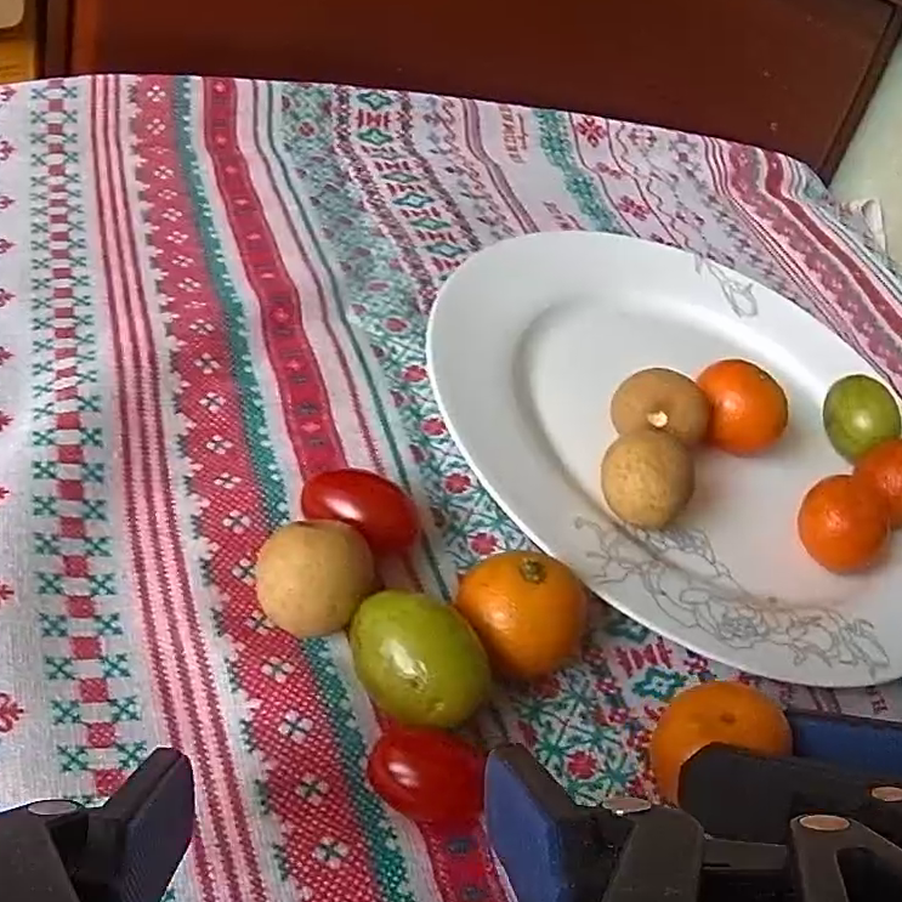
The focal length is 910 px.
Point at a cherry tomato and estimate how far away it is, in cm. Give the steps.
Position in the image: (423, 775)
Endpoints: (414, 821), (442, 729)
Span in pixels = sqrt((442 - 414)**2 + (821 - 729)**2) = 96 px
Physical span ~ 2.0 cm
Depth = focal length * physical span / span in pixels = 910 * 2.0 / 96 = 19.0 cm
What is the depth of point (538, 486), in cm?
24.0
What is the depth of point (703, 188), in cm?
41.4
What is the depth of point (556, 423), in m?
0.271
